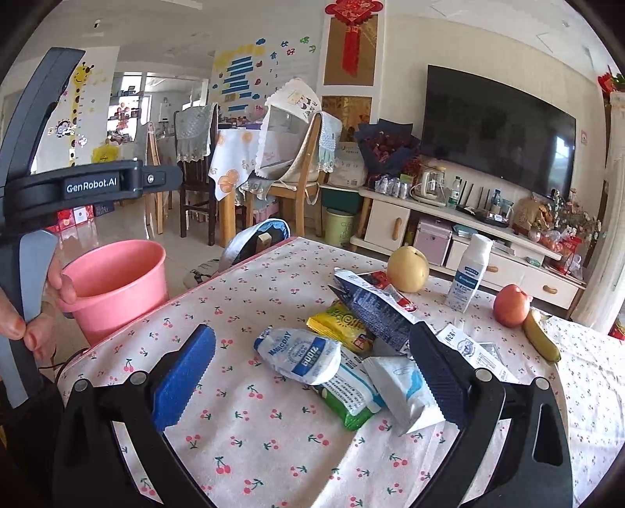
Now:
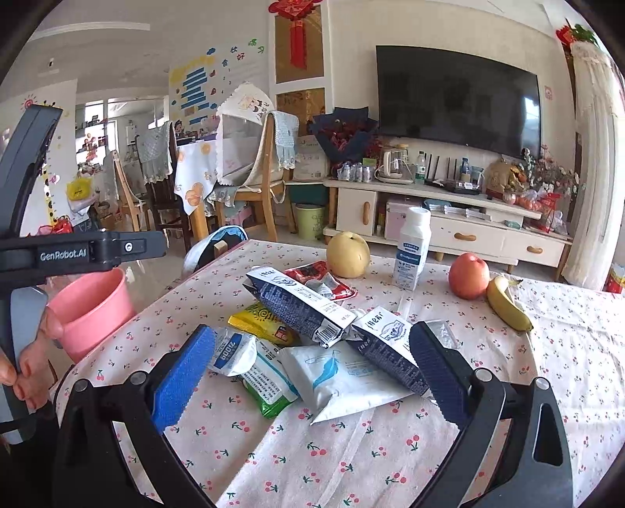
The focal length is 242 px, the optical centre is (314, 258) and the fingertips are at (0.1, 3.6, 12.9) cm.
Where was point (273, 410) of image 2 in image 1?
[356, 421]
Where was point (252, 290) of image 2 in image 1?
[341, 293]
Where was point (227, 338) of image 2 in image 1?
[308, 342]
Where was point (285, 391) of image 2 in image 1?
[369, 402]
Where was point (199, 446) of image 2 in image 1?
[269, 462]
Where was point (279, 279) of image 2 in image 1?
[367, 285]
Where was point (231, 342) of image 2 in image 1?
[314, 347]
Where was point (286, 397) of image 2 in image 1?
[369, 408]
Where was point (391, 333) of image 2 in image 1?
[465, 350]
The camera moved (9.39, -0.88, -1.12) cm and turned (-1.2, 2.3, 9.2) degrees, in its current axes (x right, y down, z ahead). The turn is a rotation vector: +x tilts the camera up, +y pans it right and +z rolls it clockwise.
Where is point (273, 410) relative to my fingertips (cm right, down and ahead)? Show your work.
In image 1: (356, 421)
Lens distortion: too large to triangulate
Depth ≈ 19.7 cm
Right of the camera ≈ -4.0 cm
Down from the camera ≈ 14.6 cm
From the fingertips = (right, down, depth) - fingertips = (-4.0, 14.6, 19.7) - (0.1, 3.6, 12.9) = (-4.1, 11.0, 6.8) cm
Between the fingers? no
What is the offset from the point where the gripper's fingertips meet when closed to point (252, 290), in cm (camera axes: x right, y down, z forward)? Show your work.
In image 1: (341, 293)
Lens distortion: small
With the camera's turn undone = (341, 293) rotated by (1.2, -2.3, -9.2) degrees = (336, 284)
Shift in x = 336 - 252 = 84 px
Pixels from centre = 336 - 314 = 22 px
Depth = (focal length · move right - pixels from centre · move ahead) / shift = (242 · 9.39 - 22 · (-1.12)) / 84 = (2272.38 - (-24.64)) / 84 = 2297.02 / 84 = 27.3 cm
Right of the camera ≈ -7.2 cm
Down from the camera ≈ 3.6 cm
From the fingertips = (right, down, depth) - fingertips = (-7.2, 3.6, 27.3) - (0.1, 3.6, 12.9) = (-7.3, 0.0, 14.4) cm
Between the fingers? no
